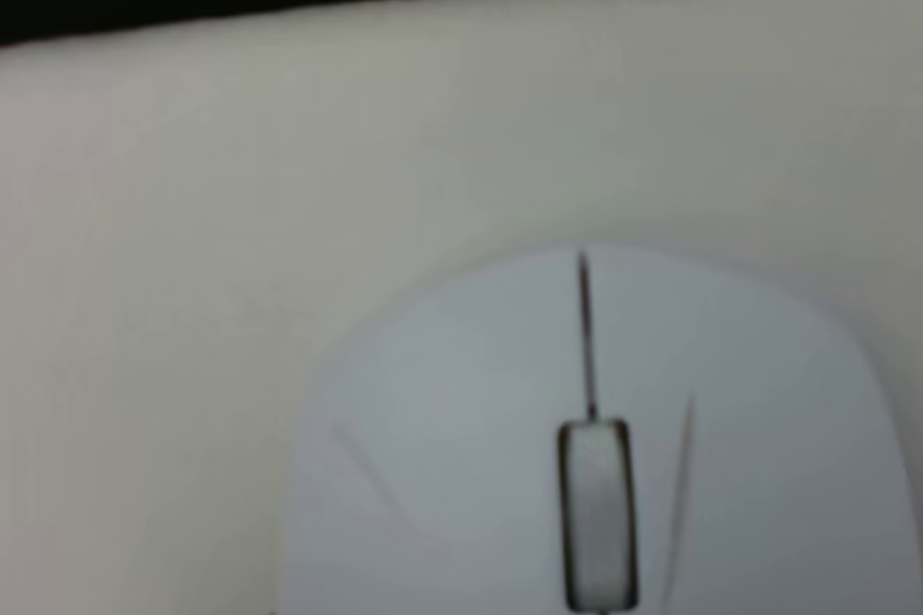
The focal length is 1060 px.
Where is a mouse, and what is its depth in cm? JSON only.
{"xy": [603, 538], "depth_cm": 9.1}
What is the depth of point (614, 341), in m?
0.093
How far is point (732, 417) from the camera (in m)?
0.093
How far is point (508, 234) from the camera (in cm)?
10.9
